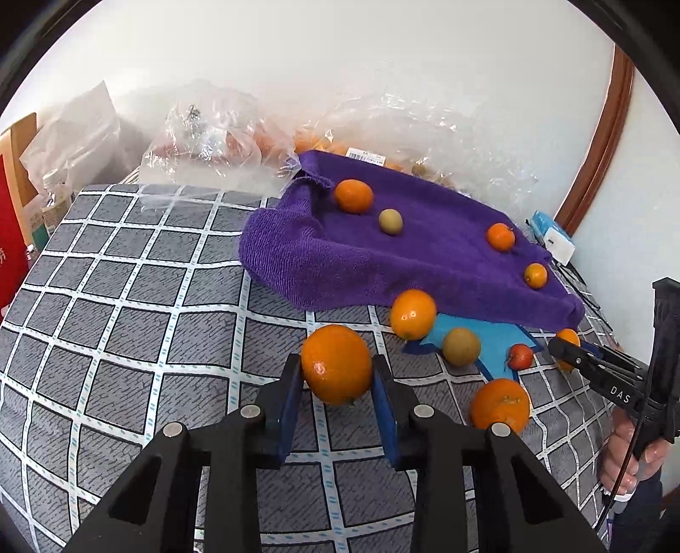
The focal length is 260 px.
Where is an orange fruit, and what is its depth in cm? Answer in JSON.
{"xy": [334, 356], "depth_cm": 10.1}
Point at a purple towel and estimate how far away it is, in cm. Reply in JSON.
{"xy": [322, 256], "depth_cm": 14.2}
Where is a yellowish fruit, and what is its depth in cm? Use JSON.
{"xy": [461, 346], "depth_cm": 15.3}
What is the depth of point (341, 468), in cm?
10.1
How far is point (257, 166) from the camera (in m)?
0.244
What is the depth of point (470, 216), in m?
0.346
